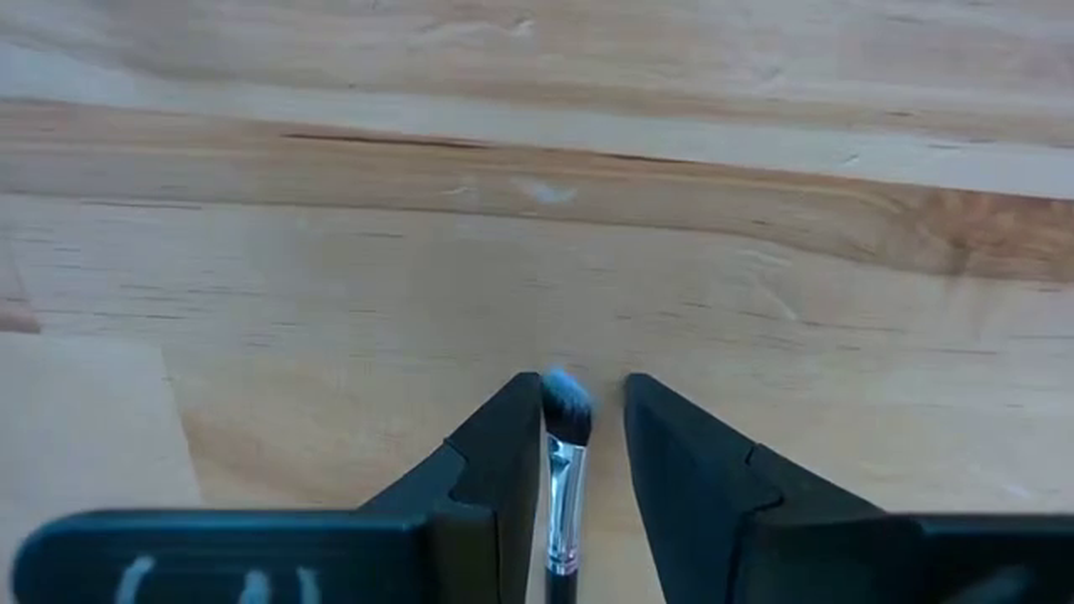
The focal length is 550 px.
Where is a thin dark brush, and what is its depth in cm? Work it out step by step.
Position in the image: (564, 396)
Opposite edges: (567, 374), (567, 442)
Size in pixels = 442 − 374 = 68 px
Actual size ≈ 1.4 cm
Distance = focal length × actual size / size in pixels = 550 × 1.4 / 68 = 11.3 cm
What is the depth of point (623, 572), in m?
0.131
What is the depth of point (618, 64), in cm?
8.4
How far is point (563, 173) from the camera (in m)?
0.093
